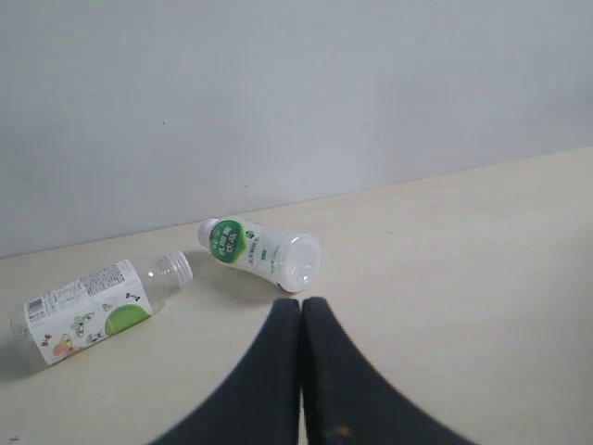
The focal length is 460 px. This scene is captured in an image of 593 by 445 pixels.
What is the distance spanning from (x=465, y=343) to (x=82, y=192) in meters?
0.581

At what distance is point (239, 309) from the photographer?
49.6 cm

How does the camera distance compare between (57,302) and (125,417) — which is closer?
(125,417)

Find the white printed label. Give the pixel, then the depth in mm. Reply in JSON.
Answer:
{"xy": [88, 309], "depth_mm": 458}

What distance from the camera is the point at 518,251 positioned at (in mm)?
484

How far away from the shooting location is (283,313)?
10.5 centimetres

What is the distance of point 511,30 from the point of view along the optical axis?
0.592 m

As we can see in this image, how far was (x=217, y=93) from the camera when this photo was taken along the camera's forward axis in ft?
2.066

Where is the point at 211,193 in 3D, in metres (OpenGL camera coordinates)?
(-0.129, 0.017, -0.704)

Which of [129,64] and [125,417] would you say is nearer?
[125,417]

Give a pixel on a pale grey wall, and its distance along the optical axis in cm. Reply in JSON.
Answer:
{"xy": [296, 93], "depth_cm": 62.9}

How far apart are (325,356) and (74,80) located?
0.646m

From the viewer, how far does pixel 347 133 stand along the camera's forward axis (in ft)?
2.159

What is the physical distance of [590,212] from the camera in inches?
20.56

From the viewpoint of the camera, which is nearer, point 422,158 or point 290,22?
point 290,22

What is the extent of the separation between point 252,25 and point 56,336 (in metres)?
0.423

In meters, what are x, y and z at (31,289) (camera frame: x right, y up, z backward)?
(-0.362, -0.118, -0.633)

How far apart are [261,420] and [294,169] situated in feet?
2.046

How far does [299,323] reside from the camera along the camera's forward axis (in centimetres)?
10.1
